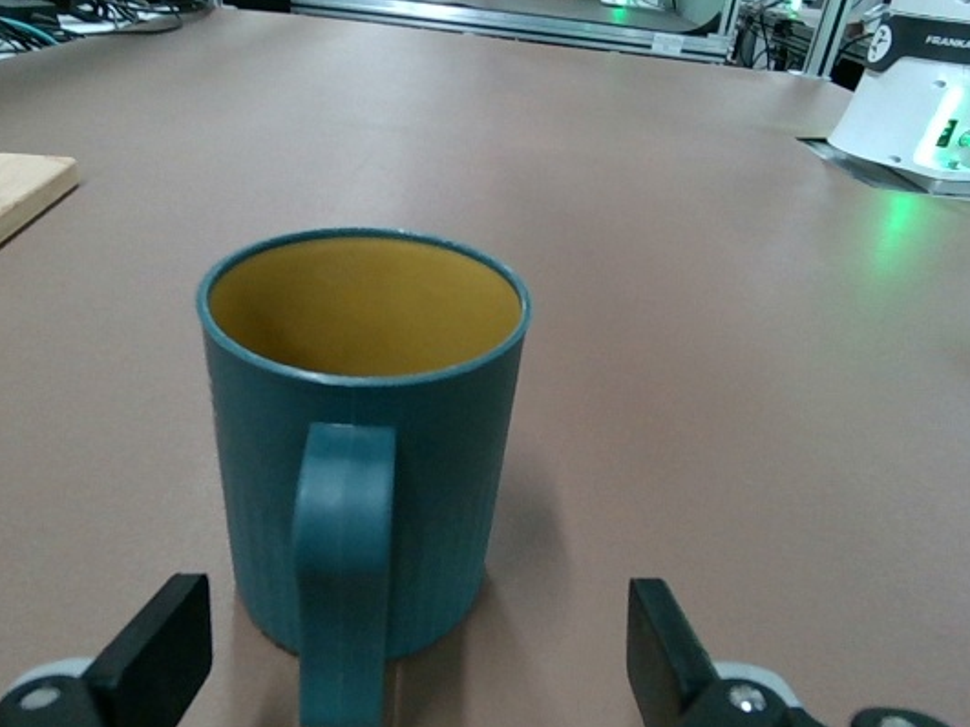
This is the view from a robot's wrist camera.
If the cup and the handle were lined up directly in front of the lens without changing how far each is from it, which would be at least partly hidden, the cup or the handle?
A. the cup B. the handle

A

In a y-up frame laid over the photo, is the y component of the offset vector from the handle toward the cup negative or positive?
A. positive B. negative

A

